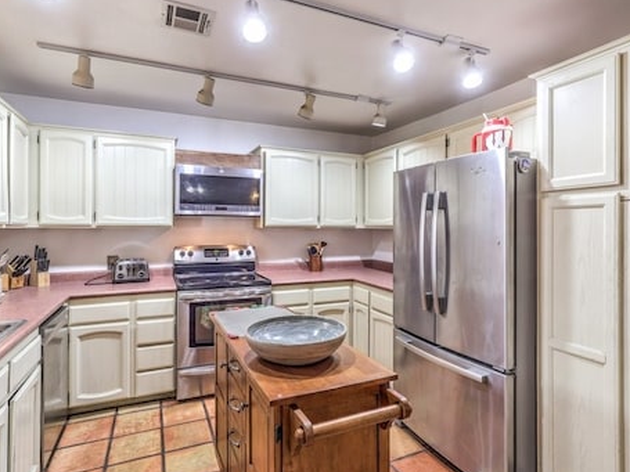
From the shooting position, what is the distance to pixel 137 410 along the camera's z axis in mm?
2743

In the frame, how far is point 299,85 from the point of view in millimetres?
2726

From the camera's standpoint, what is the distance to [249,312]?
1.97 m

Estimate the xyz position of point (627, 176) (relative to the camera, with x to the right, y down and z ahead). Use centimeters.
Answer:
(128, -24, 145)

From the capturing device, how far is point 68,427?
2501 millimetres

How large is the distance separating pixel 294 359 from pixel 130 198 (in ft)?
8.19

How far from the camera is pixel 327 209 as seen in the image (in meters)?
3.73

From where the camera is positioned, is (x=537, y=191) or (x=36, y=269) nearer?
(x=537, y=191)

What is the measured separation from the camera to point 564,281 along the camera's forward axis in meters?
1.67

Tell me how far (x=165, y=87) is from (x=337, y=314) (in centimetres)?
247

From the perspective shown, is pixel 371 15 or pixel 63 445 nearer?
pixel 371 15

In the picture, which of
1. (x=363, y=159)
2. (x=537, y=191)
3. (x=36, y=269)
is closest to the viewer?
(x=537, y=191)

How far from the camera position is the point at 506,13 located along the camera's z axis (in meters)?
1.77

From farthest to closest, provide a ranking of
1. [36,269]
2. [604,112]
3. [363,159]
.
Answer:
[363,159] > [36,269] > [604,112]

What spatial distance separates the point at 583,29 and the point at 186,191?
298 centimetres

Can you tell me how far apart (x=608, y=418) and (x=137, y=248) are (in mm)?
3484

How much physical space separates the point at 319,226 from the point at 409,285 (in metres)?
1.51

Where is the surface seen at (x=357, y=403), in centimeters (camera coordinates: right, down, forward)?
(14, 54, 116)

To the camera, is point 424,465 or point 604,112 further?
point 424,465

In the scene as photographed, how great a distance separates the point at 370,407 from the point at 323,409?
0.17 meters

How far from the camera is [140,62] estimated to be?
2.30 metres

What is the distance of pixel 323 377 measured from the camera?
1.16 m

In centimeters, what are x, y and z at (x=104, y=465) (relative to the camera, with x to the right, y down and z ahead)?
(-122, 133, 209)
